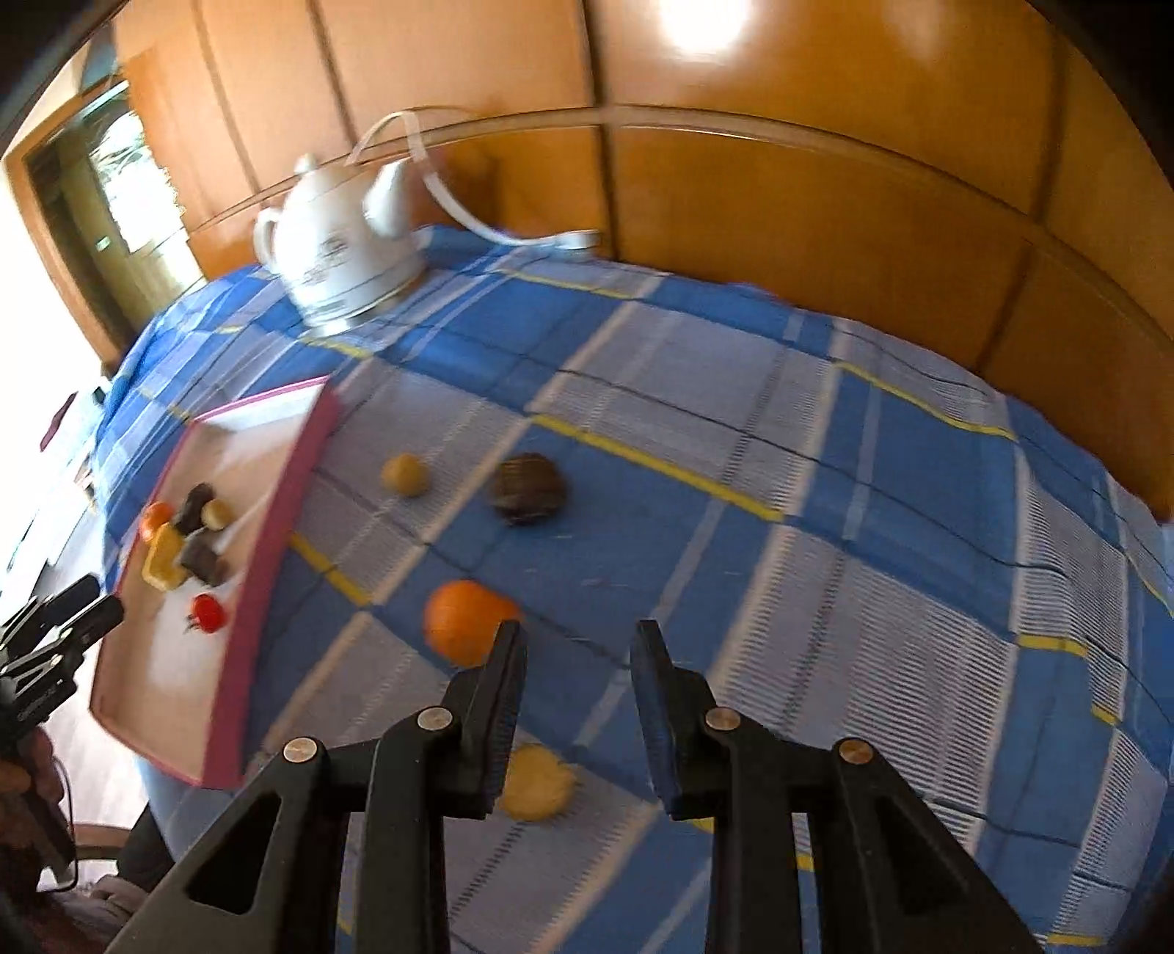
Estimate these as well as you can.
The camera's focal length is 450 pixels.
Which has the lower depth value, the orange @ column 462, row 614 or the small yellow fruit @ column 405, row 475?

The orange

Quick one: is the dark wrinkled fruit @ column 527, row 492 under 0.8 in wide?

No

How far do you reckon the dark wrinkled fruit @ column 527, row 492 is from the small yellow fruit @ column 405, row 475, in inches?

3 in

